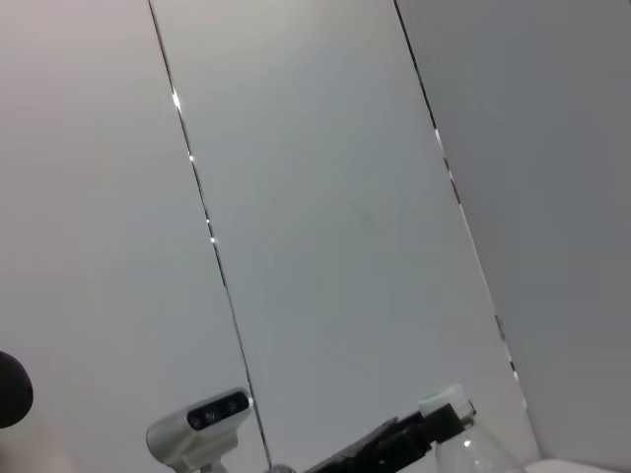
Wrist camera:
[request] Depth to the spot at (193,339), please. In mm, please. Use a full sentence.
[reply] The spot at (193,339) has a depth from the camera of 838 mm.
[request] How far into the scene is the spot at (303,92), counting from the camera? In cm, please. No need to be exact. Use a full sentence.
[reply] The distance from the camera to the spot at (303,92) is 93 cm.
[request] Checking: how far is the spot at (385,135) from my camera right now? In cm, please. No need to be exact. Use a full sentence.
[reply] The spot at (385,135) lies at roughly 96 cm from the camera.
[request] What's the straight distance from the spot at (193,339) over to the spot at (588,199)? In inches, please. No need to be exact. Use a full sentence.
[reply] The actual distance between the spot at (193,339) and the spot at (588,199) is close to 22 in.
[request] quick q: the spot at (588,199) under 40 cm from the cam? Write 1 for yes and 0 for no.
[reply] 0
